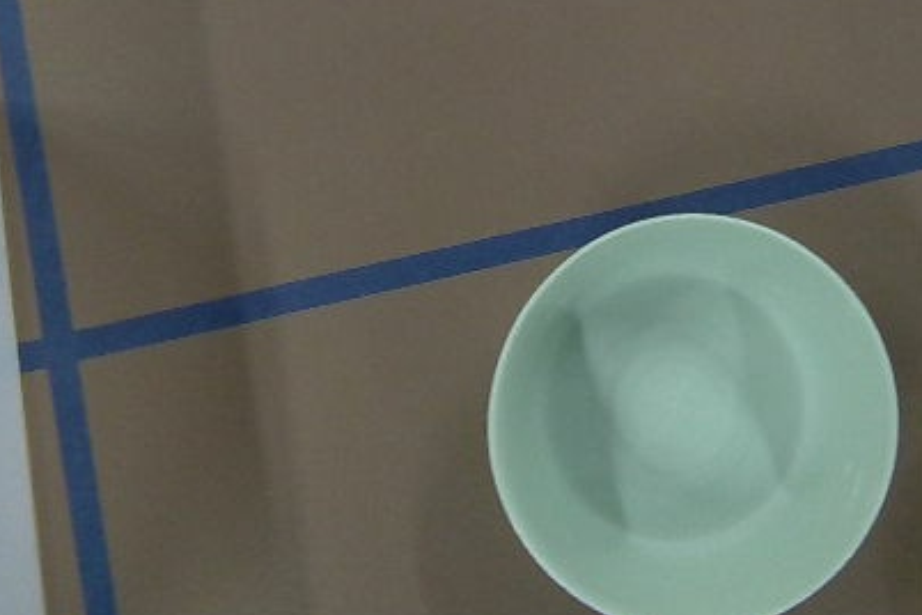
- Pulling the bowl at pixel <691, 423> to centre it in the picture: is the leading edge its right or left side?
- left
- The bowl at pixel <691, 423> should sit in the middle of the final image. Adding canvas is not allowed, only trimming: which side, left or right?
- left
